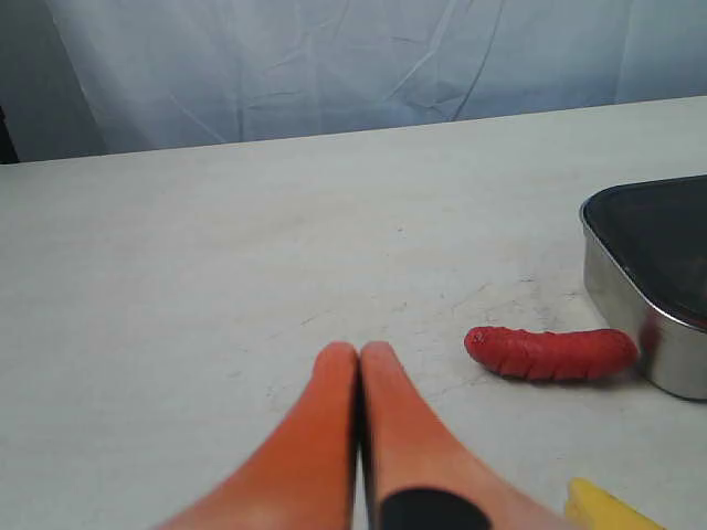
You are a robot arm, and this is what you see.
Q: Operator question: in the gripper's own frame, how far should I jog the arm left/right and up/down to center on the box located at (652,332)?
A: 16.7 centimeters to the right; 8.5 centimeters down
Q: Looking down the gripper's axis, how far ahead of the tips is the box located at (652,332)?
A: Roughly 17.0 centimeters
